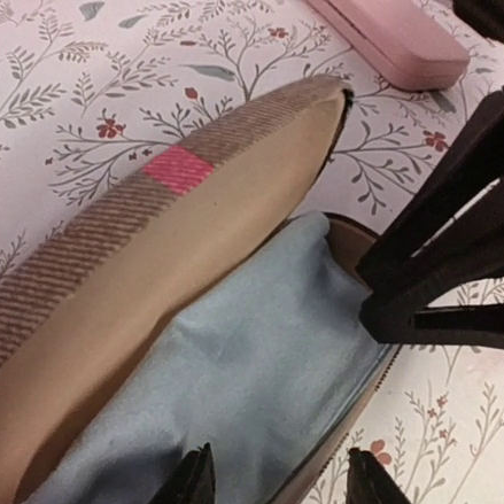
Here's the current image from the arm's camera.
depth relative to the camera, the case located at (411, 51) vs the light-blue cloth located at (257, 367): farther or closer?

farther

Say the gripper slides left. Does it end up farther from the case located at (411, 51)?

yes

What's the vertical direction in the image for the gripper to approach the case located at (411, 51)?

up

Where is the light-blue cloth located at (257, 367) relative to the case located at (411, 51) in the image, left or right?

left

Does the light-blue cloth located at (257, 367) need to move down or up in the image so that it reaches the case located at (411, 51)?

up

